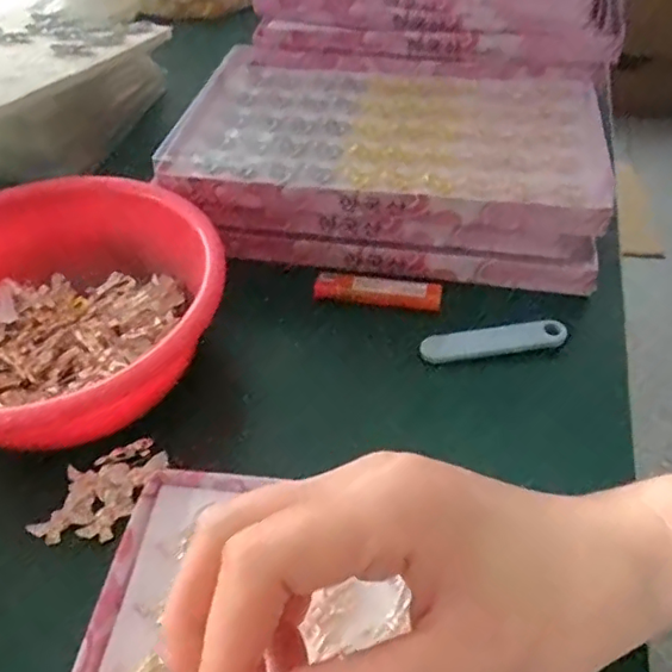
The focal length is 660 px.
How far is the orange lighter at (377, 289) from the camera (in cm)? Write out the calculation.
Edges: (313, 285), (441, 298)
Physical span ≈ 8.4 cm
Apparent span = √((441 - 313)² + (298 - 285)²) = 129 px
Depth = focal length × physical span / apparent span = 660 × 8.4 / 129 = 43.0 cm
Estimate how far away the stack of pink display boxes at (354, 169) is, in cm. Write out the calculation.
Edges: (152, 155), (614, 199)
Physical span ≈ 34.6 cm
Apparent span = √((614 - 152)² + (199 - 155)²) = 464 px
Depth = focal length × physical span / apparent span = 660 × 34.6 / 464 = 49.2 cm
